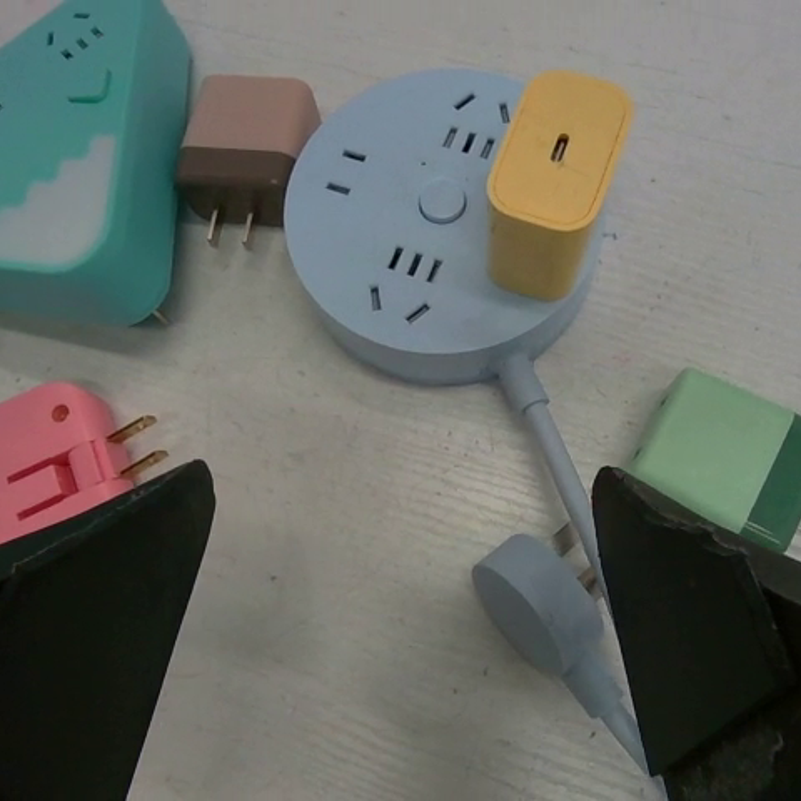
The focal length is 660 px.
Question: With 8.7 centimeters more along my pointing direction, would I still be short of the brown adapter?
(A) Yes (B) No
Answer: A

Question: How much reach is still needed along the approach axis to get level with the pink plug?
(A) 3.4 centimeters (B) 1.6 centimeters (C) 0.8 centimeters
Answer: A

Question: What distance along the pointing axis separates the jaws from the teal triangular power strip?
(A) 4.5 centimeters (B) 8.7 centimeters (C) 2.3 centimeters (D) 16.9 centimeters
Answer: B

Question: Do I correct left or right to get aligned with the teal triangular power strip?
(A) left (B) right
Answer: A

